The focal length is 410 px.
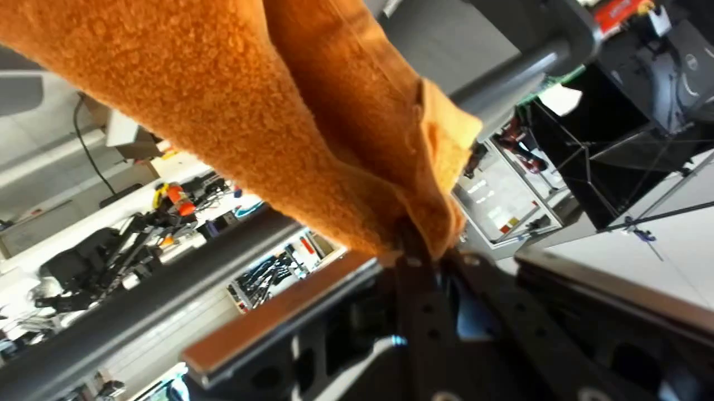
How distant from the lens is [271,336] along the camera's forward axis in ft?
0.296

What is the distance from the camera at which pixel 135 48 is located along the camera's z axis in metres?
0.144

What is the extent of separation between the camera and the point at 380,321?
0.116 metres

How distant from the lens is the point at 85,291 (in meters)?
1.054

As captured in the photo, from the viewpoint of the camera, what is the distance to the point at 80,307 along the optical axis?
1060mm

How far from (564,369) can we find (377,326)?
53 mm

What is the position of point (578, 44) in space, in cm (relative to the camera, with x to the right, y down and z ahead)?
(17.6, -12.4, 32.5)

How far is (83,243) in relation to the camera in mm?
1074

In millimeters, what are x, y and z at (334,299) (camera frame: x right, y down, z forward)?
(-6, 25, 105)

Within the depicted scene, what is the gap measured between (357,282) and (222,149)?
77mm

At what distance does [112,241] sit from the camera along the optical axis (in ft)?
3.581

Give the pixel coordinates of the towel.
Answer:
(223,83)

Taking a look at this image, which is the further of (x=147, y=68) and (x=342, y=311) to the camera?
(x=147, y=68)

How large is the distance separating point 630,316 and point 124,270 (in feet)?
4.090

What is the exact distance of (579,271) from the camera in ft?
0.369

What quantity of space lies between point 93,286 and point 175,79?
1129 millimetres
